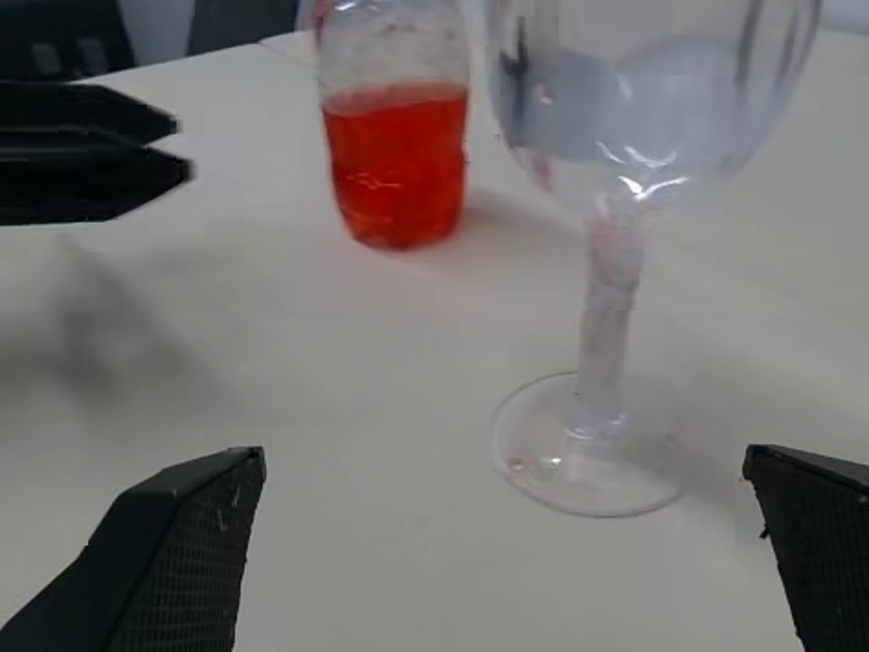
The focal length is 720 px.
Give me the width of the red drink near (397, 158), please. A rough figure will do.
6 centimeters

